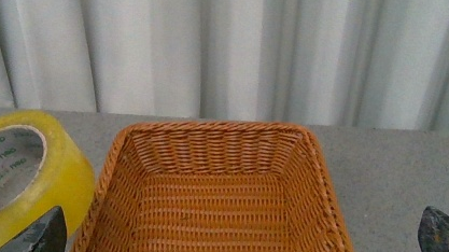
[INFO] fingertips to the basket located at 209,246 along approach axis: 24.8 centimetres
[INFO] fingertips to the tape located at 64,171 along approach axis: 17.1 centimetres
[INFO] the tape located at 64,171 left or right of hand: Left
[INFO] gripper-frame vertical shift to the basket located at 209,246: 26.8 centimetres down
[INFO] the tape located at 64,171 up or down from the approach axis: Down
